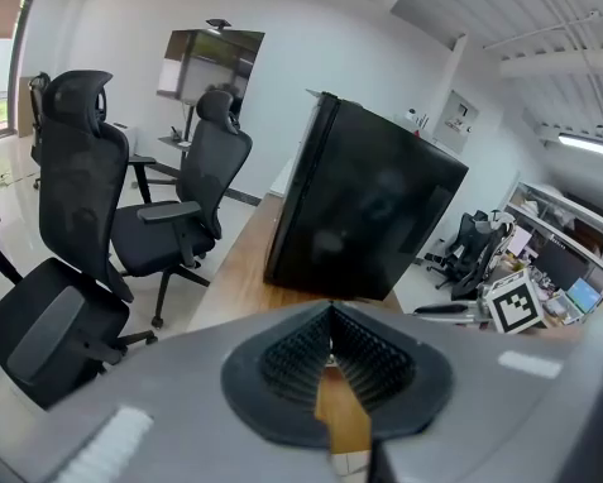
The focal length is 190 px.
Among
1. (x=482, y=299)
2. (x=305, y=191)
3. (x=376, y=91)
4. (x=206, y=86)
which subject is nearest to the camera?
(x=482, y=299)

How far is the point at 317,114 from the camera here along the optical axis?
11.72 inches

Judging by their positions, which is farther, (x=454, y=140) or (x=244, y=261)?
(x=454, y=140)

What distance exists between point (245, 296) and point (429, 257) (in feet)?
8.902

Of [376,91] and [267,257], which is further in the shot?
[376,91]

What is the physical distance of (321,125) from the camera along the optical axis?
0.999ft

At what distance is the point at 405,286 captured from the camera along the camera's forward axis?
6.268 ft

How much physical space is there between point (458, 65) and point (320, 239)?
2445 mm

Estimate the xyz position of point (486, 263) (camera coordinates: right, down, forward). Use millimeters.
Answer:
(1369, 230, 1079)

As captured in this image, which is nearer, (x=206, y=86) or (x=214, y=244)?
(x=214, y=244)

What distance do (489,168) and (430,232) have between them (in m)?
2.553

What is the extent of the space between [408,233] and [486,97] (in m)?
2.505

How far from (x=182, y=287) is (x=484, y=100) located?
335.8 centimetres

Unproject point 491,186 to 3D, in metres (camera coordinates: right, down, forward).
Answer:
(2.537, -0.639, 1.773)

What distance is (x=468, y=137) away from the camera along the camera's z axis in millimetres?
1464

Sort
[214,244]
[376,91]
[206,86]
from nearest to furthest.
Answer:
[214,244], [206,86], [376,91]

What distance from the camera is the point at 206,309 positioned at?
412 mm

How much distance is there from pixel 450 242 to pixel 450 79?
6.853ft

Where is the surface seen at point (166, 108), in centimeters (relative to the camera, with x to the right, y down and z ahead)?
(-156.6, -139.6, 160.2)

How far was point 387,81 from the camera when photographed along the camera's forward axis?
1.394 m

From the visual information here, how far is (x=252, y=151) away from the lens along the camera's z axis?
1.868 m

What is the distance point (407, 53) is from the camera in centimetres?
120.1

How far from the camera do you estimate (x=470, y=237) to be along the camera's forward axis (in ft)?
5.468
